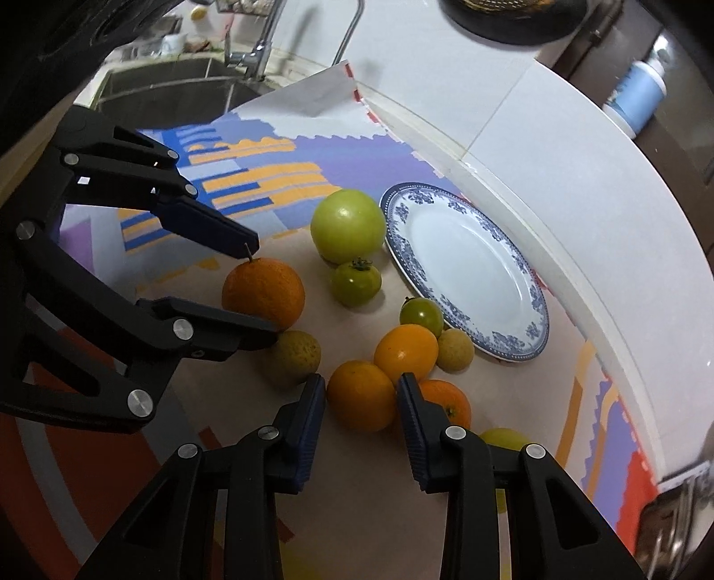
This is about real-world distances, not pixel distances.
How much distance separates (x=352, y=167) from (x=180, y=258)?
0.697ft

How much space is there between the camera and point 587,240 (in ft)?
0.854

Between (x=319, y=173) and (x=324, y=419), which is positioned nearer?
(x=324, y=419)

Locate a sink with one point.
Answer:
(179, 85)

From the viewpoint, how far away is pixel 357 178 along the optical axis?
26.9cm

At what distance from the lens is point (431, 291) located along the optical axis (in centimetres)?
19.5

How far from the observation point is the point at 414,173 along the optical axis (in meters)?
0.329

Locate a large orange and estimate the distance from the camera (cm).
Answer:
[263,290], 11.3 cm

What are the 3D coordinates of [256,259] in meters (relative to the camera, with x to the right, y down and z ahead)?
(-0.049, -0.022, 0.121)

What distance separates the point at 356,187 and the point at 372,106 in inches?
10.01

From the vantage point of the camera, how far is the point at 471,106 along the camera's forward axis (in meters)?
0.289

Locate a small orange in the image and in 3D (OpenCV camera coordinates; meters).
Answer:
(362, 397), at (0.000, 0.039, 0.114)

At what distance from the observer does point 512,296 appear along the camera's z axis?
26.3 centimetres

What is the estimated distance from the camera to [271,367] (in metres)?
0.118

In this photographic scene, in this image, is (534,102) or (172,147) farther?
(534,102)

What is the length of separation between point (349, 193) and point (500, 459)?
159 millimetres

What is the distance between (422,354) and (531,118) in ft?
1.131

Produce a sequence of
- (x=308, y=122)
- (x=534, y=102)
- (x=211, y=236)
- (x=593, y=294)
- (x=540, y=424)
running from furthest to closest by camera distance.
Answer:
(x=308, y=122) → (x=593, y=294) → (x=534, y=102) → (x=540, y=424) → (x=211, y=236)

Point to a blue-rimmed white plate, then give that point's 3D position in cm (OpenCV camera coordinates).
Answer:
(469,268), at (10.6, -3.8, 25.4)

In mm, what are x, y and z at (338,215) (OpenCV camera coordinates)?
(-13, -55, 157)

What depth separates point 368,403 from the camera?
113mm
